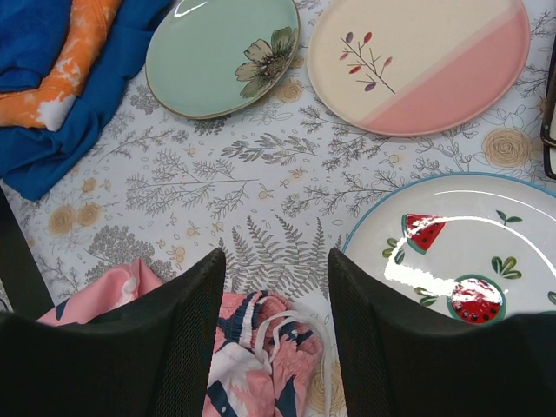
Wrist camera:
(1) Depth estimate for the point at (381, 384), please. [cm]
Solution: about 7.0 cm
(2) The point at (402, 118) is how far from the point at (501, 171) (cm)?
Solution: about 9.9 cm
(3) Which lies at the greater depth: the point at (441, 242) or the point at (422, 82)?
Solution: the point at (422, 82)
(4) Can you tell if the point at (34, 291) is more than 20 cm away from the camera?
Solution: yes
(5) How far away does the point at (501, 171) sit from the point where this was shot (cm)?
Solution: about 29.8 cm
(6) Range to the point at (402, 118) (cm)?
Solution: about 32.8 cm
